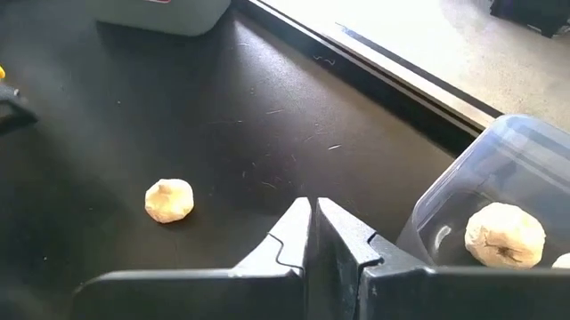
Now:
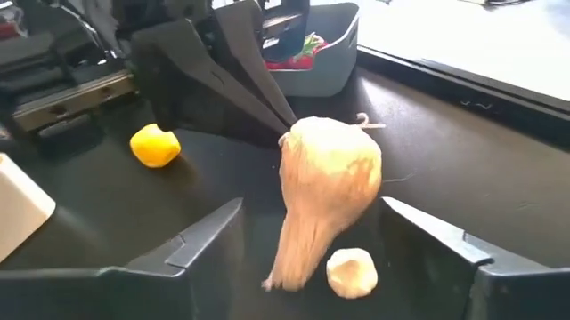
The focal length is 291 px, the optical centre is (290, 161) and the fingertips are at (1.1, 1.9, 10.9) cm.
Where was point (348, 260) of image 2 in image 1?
[158, 186]
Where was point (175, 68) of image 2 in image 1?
out of view
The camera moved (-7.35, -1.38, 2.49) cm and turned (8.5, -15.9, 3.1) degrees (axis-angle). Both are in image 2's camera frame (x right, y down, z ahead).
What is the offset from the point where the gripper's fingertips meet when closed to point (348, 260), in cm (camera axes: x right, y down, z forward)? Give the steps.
Match in image 1: (158, 186)
Lens distortion: small
With the camera's turn undone = (158, 186) rotated by (-8.5, 15.9, -3.1) degrees = (247, 231)
Parallax in x = 247 − 348 = -101 px
Pixels from centre = 247 − 290 = -43 px
Depth = (focal length × move right − pixels from centre × move ahead) / parallax = (291 × (-7.35) − (-43) × 2.49) / (-101) = (-2138.85 − (-107.07)) / (-101) = -2031.78 / (-101) = 20.1 cm
Right of the camera = (x − centre x) × depth / focal length = (348 − 290) × 20.1 / 291 = 4.0 cm
Down from the camera = (y − centre y) × depth / focal length = (260 − 161) × 20.1 / 291 = 6.8 cm
From the fingertips = (right, down, depth) − fingertips = (4.0, 6.8, 20.1) − (1.1, 1.9, 10.9) = (2.9, 4.9, 9.2) cm
Is that point where the fingertips would close? no
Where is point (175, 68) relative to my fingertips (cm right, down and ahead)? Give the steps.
Match in image 1: out of view, so can't triangulate
Estimated depth ≈ 13.4 cm
Right of the camera = (x − centre x) × depth / focal length = (175 − 290) × 13.4 / 291 = -5.3 cm
Down from the camera = (y − centre y) × depth / focal length = (68 − 161) × 13.4 / 291 = -4.3 cm
From the fingertips = (right, down, depth) − fingertips = (-5.3, -4.3, 13.4) − (1.1, 1.9, 10.9) = (-6.4, -6.2, 2.5) cm
Is that point where the fingertips would close? no
